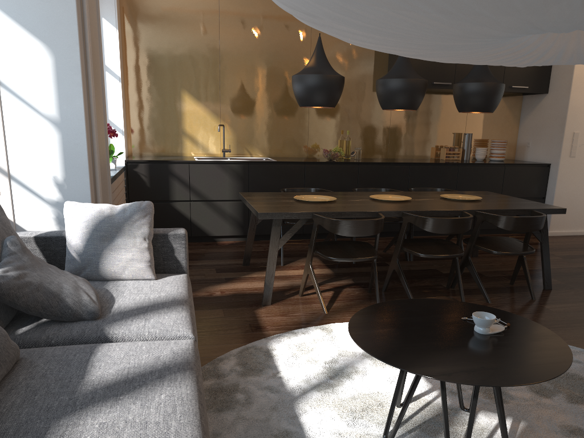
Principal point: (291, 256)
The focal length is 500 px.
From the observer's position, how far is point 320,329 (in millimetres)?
3212

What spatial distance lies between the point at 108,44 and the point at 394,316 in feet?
14.3

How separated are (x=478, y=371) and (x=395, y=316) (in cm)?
54

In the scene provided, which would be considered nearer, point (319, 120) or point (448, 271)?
point (448, 271)

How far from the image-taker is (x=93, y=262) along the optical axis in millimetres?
2656

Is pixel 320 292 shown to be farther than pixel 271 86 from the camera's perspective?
No

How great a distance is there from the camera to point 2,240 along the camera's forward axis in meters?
2.29

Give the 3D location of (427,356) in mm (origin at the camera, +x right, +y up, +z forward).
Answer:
(488, -359, 1816)

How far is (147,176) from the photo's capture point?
17.2 feet

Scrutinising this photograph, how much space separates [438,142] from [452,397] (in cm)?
485

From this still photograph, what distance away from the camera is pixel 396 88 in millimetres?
3905

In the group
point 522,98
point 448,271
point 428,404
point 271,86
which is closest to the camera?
point 428,404

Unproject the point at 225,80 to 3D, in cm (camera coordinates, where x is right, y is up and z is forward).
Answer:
(-77, 205, 583)

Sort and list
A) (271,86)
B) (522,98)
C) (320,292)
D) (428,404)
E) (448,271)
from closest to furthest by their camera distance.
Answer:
(428,404) → (320,292) → (448,271) → (271,86) → (522,98)

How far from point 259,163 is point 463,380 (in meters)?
4.18

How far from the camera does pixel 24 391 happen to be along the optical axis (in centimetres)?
157

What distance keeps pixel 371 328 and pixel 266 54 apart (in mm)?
4673

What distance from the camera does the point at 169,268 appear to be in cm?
297

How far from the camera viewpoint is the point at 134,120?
5.72 m

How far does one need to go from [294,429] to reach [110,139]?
13.6 feet

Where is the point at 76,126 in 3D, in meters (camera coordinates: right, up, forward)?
(-1.29, 0.78, 3.03)

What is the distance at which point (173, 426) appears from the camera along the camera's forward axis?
1444 mm
